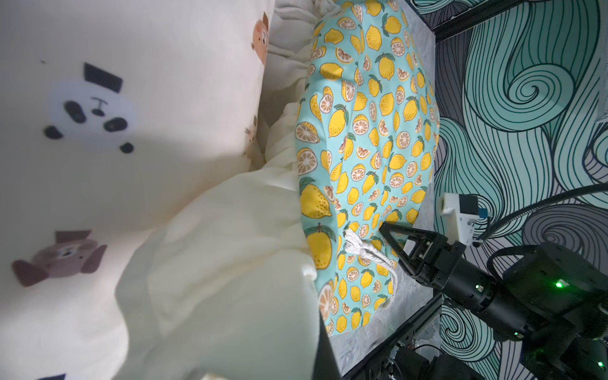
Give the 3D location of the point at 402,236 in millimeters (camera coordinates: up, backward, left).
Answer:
(-69, -342, -163)

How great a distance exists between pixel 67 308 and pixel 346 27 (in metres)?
0.30

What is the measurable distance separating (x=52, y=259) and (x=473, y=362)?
0.90 m

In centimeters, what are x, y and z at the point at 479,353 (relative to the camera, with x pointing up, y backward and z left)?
(-42.7, -59.5, -50.2)

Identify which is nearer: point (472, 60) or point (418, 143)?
point (418, 143)

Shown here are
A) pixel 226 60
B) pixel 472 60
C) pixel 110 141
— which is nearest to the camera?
pixel 110 141

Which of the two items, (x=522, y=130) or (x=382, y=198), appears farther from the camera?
(x=522, y=130)

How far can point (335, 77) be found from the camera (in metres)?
0.20

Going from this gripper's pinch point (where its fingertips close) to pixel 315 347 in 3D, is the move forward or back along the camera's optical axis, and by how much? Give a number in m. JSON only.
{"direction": "back", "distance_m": 0.027}

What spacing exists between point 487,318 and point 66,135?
0.42 meters

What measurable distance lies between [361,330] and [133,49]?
457mm

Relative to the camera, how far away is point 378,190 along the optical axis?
11.96 inches

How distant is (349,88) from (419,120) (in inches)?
6.81

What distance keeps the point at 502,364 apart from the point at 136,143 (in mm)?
884

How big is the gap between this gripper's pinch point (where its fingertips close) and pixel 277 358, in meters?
0.03

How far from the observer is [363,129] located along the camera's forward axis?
241 millimetres

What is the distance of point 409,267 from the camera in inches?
12.30

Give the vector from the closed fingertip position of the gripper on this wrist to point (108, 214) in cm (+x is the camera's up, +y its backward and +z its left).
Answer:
(4.0, -0.9, 9.4)

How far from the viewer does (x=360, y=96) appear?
0.23 meters

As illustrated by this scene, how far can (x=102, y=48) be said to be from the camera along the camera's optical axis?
0.09 meters

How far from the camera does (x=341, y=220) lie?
270 mm

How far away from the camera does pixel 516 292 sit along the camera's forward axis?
25.6cm

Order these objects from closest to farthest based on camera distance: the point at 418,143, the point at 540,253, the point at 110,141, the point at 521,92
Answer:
the point at 110,141 → the point at 540,253 → the point at 418,143 → the point at 521,92

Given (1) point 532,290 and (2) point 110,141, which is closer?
(2) point 110,141

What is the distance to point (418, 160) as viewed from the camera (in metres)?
0.35

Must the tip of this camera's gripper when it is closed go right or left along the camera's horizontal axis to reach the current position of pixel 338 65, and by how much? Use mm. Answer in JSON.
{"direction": "right", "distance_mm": 35}

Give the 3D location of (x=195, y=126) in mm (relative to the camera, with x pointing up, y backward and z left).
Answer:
(35, -122, 61)
